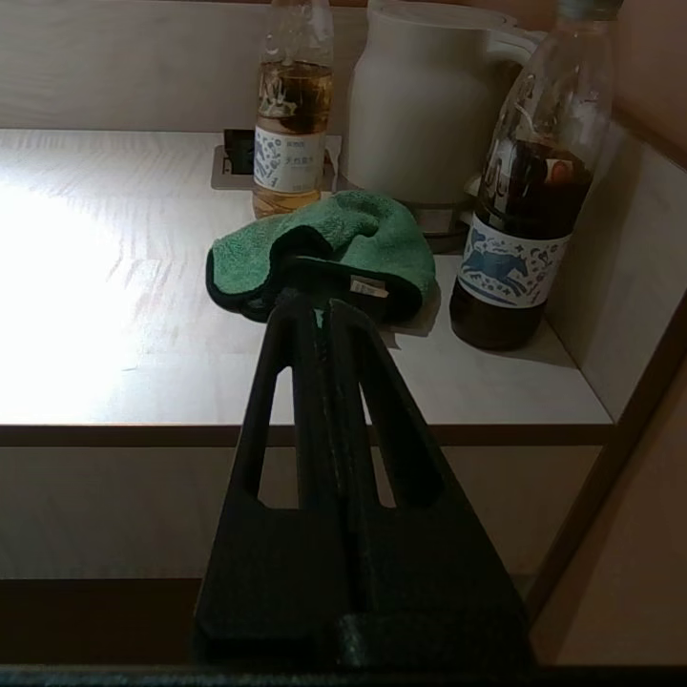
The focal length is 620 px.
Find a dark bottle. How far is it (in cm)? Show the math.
Location: (533, 184)
Endpoints: (490, 152), (589, 188)
Size in pixels = sqrt((589 - 490)^2 + (188 - 152)^2) = 105 px
Physical size ≈ 6.2 cm
Distance = focal length * physical size / size in pixels = 620 * 6.2 / 105 = 36.6 cm
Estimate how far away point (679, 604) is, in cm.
37.4
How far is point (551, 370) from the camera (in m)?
0.425
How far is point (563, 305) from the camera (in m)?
0.440
